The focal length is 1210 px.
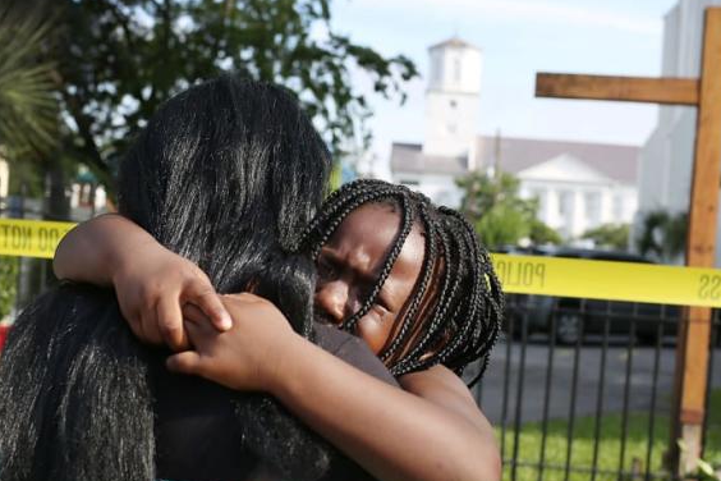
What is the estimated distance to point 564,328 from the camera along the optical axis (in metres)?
21.5

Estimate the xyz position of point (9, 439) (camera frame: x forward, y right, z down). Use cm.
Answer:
(128, -38, 21)

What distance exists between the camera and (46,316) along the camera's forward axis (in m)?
1.32

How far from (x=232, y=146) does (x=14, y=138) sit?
832 cm

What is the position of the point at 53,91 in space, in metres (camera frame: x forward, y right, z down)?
(13.11, -3.35, -1.62)

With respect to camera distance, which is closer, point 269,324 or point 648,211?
point 269,324

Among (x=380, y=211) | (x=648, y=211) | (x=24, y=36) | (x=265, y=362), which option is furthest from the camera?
(x=648, y=211)

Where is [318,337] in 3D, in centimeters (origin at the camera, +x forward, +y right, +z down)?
(131, -5, 11)

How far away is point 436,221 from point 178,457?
20.0 inches

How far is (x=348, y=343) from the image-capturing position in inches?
52.2

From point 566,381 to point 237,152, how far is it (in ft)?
46.4

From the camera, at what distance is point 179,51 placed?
13967 millimetres

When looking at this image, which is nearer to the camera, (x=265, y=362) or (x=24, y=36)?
(x=265, y=362)

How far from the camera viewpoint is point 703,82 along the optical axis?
23.2ft

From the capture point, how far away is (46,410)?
1.26 meters

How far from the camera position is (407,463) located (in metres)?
1.21

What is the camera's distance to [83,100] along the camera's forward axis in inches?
588

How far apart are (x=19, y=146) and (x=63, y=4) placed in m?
5.63

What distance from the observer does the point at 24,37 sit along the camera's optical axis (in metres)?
9.60

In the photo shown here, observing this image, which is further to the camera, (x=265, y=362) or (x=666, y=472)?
(x=666, y=472)

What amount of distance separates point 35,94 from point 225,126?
8524 millimetres

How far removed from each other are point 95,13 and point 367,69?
379cm

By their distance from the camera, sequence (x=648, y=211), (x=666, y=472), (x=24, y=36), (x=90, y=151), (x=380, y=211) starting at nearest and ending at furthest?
(x=380, y=211), (x=666, y=472), (x=24, y=36), (x=90, y=151), (x=648, y=211)
